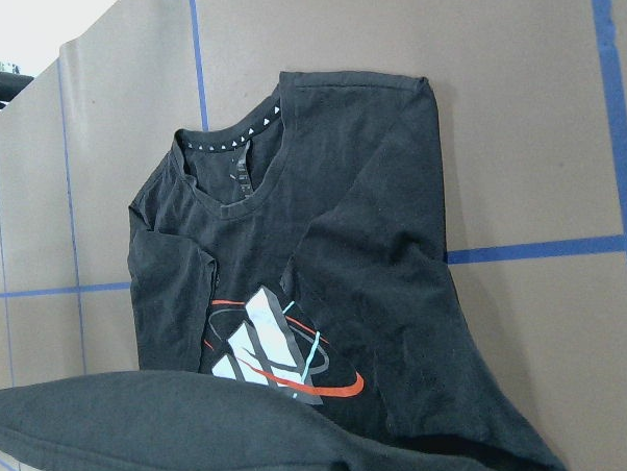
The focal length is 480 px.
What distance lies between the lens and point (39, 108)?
2.924 ft

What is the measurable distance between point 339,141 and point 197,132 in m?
0.216

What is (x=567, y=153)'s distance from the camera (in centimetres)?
30.1

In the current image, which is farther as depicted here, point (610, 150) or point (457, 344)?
point (457, 344)

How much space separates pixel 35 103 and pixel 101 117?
278mm

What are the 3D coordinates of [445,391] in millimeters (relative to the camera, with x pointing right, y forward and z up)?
(95, 348, -112)

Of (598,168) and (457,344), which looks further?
(457,344)

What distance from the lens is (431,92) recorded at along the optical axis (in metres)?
0.355

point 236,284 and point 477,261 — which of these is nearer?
point 477,261

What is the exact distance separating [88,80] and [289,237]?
0.498 m

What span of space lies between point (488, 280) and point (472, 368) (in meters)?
0.062

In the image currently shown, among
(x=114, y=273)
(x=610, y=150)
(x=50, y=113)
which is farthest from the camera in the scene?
(x=50, y=113)

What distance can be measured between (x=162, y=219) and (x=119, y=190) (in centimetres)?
14.9

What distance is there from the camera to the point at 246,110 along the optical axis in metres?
0.504

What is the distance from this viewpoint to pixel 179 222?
58.0 centimetres

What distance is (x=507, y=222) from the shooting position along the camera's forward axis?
0.327 metres

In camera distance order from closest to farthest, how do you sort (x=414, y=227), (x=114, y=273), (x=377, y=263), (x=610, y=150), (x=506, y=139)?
(x=610, y=150), (x=506, y=139), (x=414, y=227), (x=377, y=263), (x=114, y=273)

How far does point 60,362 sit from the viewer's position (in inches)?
34.40

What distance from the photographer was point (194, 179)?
558mm

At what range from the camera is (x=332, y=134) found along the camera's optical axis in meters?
0.412

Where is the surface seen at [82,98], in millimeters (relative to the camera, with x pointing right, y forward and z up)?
(-368, 766, 219)

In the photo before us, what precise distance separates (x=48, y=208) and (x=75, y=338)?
24.5cm

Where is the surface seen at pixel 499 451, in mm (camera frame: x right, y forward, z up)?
(126, 327, -147)
